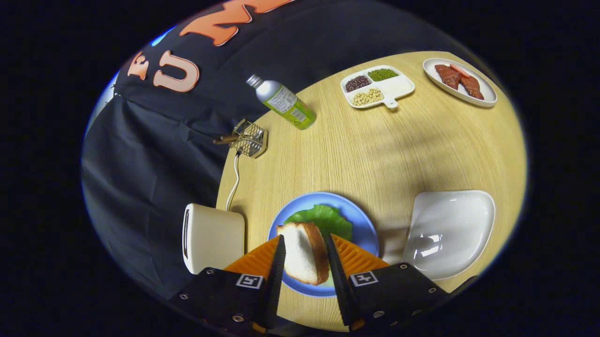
Operator: So how far away from us is the leafy greens near 323,220 in this picture, in inches? Digits only.
Robot: 8.5
Operator: Along the viewing direction, how far away is the wooden table near 384,150, in inches? Digits only.
Robot: 8.9
Operator: From where the camera stands, is pixel 288,157 or pixel 267,91 closer?
Robot: pixel 267,91
